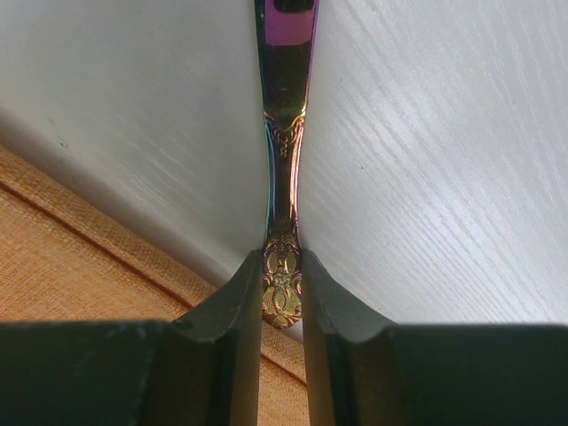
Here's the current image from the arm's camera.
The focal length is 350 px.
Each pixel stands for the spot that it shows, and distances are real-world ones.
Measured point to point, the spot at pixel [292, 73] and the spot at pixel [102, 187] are 83 mm apart.
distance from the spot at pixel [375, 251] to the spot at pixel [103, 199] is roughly 112 mm
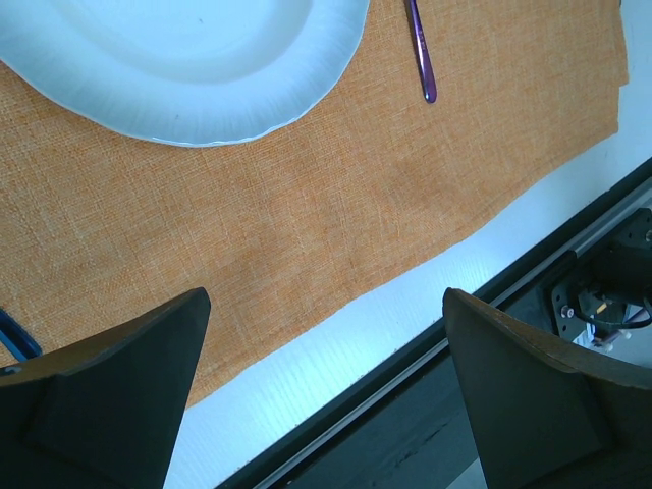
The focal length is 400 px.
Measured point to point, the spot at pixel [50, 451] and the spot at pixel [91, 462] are 13 mm apart.
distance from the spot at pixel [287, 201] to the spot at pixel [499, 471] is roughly 194 mm
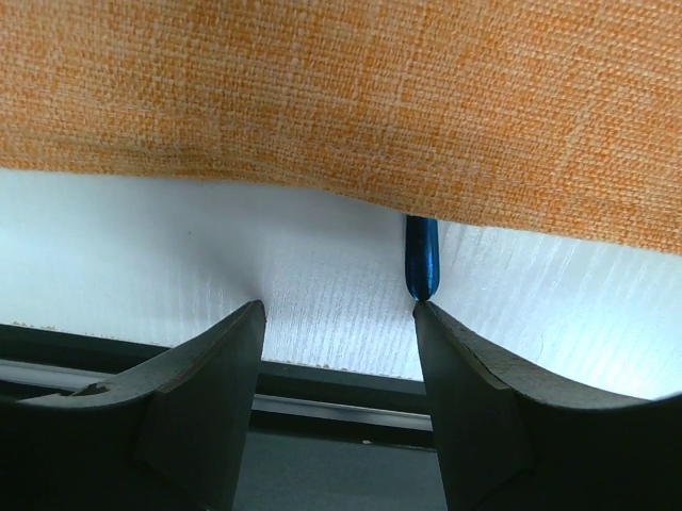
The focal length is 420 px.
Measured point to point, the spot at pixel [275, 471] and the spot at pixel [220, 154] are 145 mm apart.
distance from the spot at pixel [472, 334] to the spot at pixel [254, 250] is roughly 73 mm
